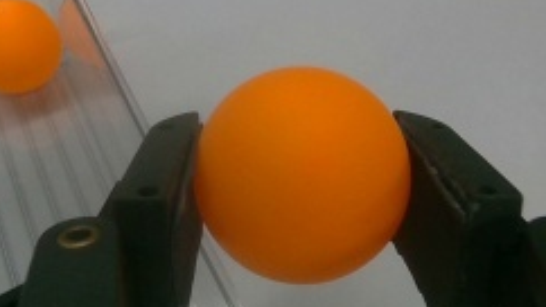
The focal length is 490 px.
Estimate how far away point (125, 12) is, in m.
0.260
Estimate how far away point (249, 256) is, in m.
0.079
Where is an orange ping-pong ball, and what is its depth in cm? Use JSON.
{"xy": [303, 165], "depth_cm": 6.7}
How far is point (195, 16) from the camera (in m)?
0.267
